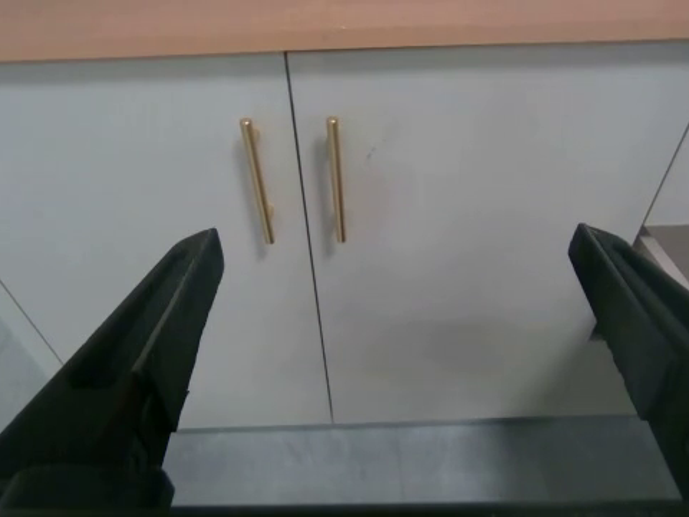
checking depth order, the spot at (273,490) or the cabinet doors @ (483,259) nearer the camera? The cabinet doors @ (483,259).
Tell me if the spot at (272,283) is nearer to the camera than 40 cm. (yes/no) No.
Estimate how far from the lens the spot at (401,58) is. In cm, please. 38.6 cm.
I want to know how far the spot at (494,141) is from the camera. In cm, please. 44.1 cm.
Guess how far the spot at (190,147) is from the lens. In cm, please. 44.1 cm.
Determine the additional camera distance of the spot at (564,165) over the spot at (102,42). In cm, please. 8.5 cm.
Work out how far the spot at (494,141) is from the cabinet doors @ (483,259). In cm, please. 15.5 cm.
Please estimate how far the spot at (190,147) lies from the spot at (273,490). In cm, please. 63.9 cm.
